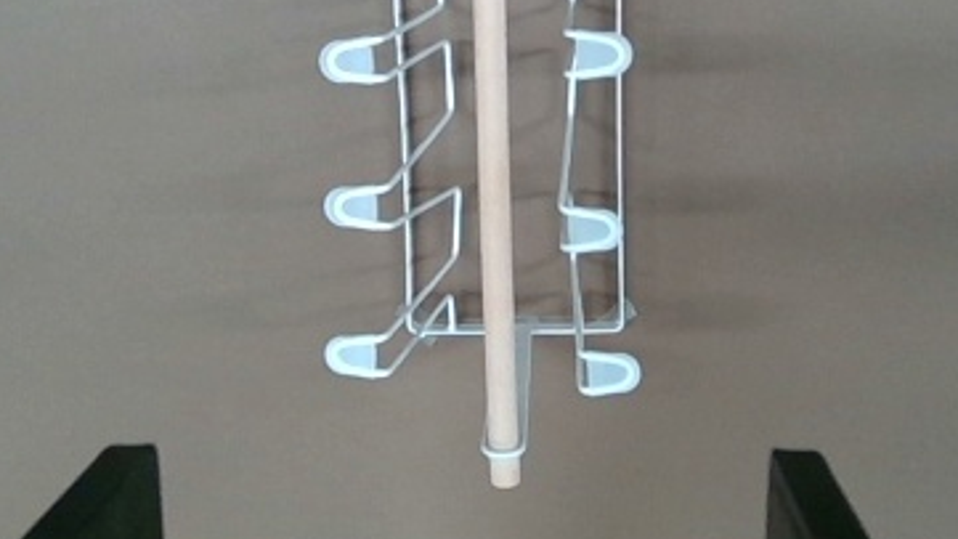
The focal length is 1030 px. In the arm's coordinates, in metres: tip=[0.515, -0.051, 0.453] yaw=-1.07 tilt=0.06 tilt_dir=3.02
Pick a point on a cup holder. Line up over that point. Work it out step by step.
Cup holder: pixel (587, 232)
Going straight down, the gripper lands at: (540, 119)
Error right in the image ≈ 0.025 m
Error up in the image ≈ -0.030 m
Image right, in the arm's axes = (cos(yaw), sin(yaw)) = (cos(-1.07), sin(-1.07)) = (0.480, -0.877)
Image up, in the arm's axes = (-sin(yaw), cos(yaw)) = (0.877, 0.480)
Move = error right * image right + error up * image up = 0.025 * (0.480, -0.877) + (-0.030) * (0.877, 0.480) = (-0.014, -0.036) m
Goal = tip + move = (0.515, -0.051) + (-0.014, -0.036) = (0.501, -0.087) m
Distance to move = sqrt((-0.014)^2 + (-0.036)^2) = 0.039 m
Lined up before the move (within 0.02 m)? 0.039 >= 0.02, so no
